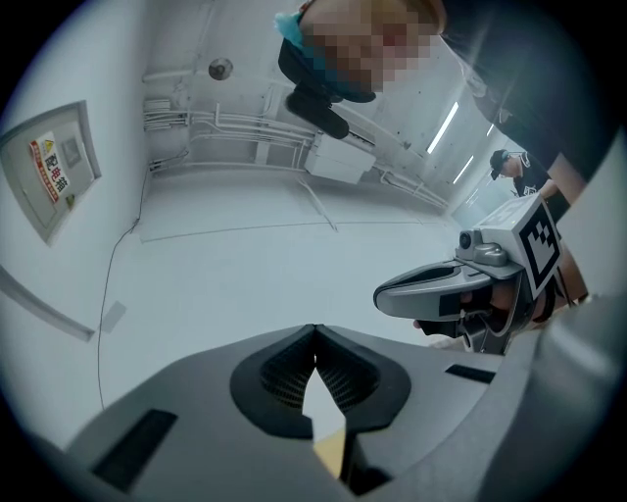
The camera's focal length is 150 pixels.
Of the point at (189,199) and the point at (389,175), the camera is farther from the point at (389,175).
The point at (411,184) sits 2.67 m from the camera.
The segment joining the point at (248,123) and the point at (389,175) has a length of 2.33 m.
